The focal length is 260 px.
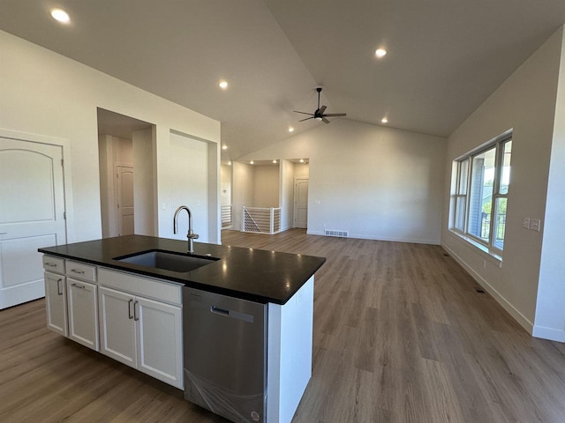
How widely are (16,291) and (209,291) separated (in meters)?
3.21

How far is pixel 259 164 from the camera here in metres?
10.4

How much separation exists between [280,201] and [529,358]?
24.1 ft

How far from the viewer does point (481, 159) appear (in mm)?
4738

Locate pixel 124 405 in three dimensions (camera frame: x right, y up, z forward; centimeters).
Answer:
(-101, -125, 165)

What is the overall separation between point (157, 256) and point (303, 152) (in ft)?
22.6

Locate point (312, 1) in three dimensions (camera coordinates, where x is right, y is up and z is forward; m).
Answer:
(0.32, 2.23, 2.74)

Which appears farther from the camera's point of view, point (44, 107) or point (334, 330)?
point (44, 107)

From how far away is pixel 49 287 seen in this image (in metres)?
2.19

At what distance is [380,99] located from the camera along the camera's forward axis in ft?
16.9

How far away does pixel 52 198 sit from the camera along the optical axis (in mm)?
3297

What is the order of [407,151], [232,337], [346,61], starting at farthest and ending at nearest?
[407,151] → [346,61] → [232,337]

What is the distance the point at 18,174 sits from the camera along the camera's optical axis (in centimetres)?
299

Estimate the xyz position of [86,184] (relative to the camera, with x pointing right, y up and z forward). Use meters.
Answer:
(-2.76, 0.38, 3.65)

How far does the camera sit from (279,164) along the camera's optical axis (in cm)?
938

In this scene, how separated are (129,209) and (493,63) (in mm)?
7013

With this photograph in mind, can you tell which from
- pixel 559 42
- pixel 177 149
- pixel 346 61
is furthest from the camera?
pixel 177 149

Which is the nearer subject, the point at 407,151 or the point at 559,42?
the point at 559,42

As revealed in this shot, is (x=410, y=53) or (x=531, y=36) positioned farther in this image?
(x=410, y=53)

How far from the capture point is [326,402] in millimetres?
1716

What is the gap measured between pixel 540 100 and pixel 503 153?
129 cm

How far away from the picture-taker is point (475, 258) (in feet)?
14.0

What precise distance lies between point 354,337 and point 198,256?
168cm
